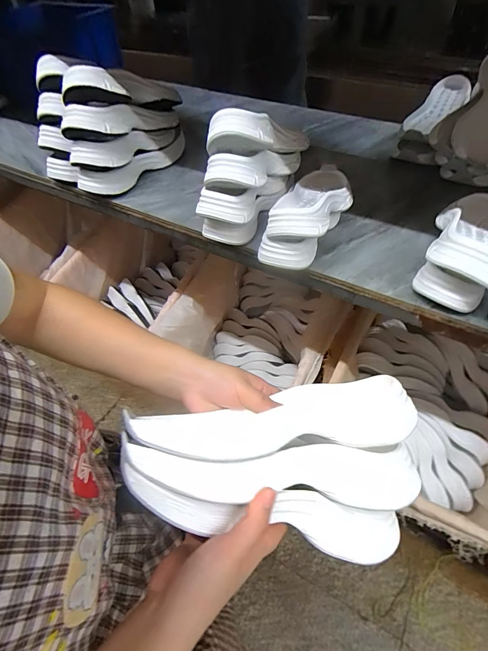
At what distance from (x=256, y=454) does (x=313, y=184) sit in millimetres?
555

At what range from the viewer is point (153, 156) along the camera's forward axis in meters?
0.790

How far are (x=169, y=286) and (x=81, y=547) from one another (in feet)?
4.328

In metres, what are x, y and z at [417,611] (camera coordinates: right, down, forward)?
(0.506, 0.835, 1.018)

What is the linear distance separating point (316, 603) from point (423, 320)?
3.194 feet

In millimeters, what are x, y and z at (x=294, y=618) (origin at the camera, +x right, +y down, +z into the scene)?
(147, 853, 1013)

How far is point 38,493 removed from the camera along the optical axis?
20.8 cm

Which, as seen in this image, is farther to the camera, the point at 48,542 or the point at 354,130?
the point at 354,130

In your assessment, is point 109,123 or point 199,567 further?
point 109,123

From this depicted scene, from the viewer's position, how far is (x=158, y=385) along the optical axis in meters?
0.386

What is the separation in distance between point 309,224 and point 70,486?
0.424 m

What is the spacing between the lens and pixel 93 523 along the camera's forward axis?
0.258 m

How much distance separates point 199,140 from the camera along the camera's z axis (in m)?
1.006

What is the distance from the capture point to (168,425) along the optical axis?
294 mm

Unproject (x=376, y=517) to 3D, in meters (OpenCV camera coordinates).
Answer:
(0.120, 0.174, 0.315)

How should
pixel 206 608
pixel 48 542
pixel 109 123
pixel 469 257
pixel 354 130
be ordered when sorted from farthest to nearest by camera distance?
1. pixel 354 130
2. pixel 109 123
3. pixel 469 257
4. pixel 206 608
5. pixel 48 542

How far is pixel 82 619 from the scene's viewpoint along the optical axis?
242mm

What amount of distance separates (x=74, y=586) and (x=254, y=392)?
0.209 metres

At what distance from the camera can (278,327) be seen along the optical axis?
133.9 centimetres

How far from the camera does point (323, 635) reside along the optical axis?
989mm

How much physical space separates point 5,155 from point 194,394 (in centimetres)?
94.3

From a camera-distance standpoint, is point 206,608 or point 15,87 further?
point 15,87

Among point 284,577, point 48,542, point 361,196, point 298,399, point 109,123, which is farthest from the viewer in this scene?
point 284,577
